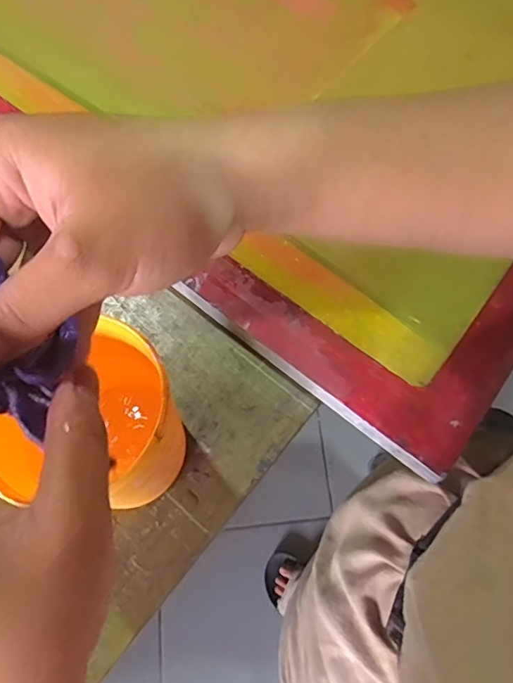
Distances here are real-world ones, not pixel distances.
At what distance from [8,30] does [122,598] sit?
0.497 meters

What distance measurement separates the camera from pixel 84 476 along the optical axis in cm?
14.3

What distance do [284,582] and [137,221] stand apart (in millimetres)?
1145

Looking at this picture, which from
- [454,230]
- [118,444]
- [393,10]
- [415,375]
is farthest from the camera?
[393,10]

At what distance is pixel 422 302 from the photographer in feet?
1.140

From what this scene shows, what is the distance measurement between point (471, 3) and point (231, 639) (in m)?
1.188

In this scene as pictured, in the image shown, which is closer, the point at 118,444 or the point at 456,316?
the point at 118,444

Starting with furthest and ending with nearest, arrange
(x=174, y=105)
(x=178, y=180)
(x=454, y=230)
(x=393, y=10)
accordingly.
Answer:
(x=393, y=10) > (x=174, y=105) > (x=454, y=230) > (x=178, y=180)

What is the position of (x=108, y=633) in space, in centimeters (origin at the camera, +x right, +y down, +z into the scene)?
(-8.4, 16.4, 30.3)

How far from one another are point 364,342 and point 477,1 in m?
0.393

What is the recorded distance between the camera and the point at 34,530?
13.4 centimetres

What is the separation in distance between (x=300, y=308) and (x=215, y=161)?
0.688 feet

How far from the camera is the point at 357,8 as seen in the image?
0.463 metres

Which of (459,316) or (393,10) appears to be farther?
(393,10)

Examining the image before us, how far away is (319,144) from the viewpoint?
161 millimetres

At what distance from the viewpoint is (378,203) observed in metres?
0.187

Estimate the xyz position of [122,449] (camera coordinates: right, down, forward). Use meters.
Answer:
(-0.069, 0.054, 0.266)

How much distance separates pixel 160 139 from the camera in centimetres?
14.5

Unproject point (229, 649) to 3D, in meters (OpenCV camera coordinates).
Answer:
(-0.053, 0.635, 1.114)

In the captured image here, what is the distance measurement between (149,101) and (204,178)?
333 millimetres

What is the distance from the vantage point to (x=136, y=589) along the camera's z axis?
0.313 metres

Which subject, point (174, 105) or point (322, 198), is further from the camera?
point (174, 105)

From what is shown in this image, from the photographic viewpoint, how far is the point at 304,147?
0.159 metres
